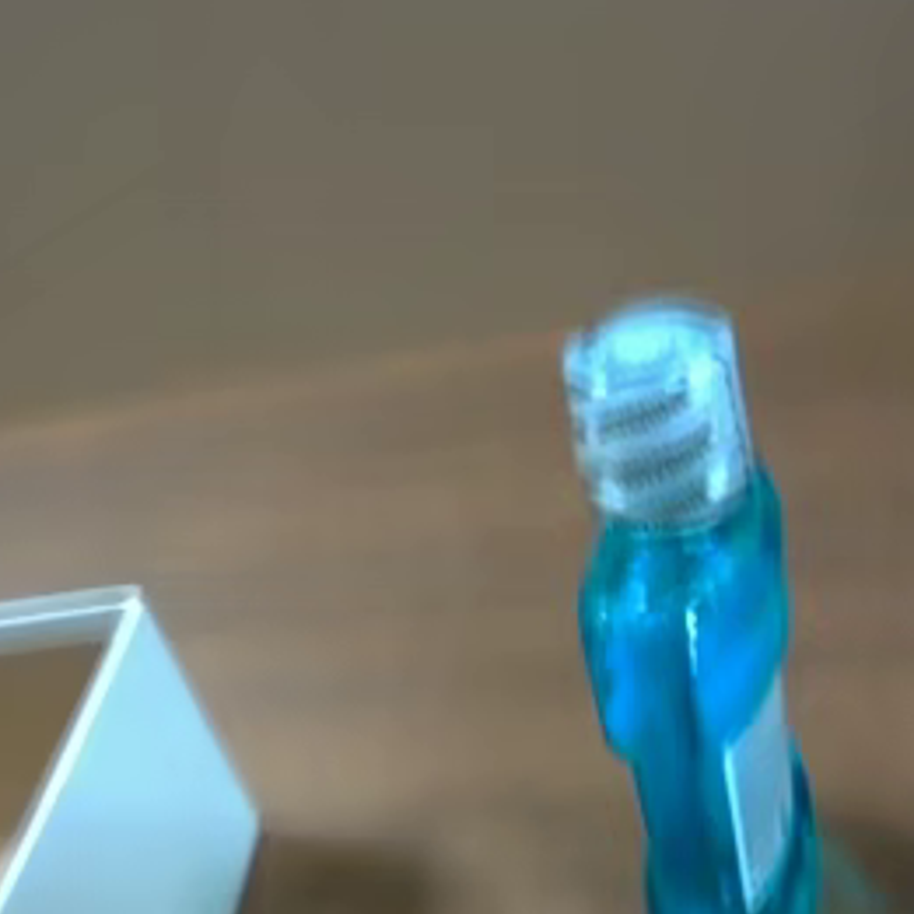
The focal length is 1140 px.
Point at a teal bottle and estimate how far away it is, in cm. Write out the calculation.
Position in the image: (681, 604)
Endpoints: (590, 676), (785, 654)
Size in the image = √((785 - 590)² + (676 - 654)²) = 196 px
Actual size ≈ 3.9 cm
Depth = focal length · actual size / size in the image = 1140 · 3.9 / 196 = 22.7 cm
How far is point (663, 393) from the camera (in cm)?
19.6
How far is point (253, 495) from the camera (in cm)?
55.0
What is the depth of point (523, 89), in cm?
52.5
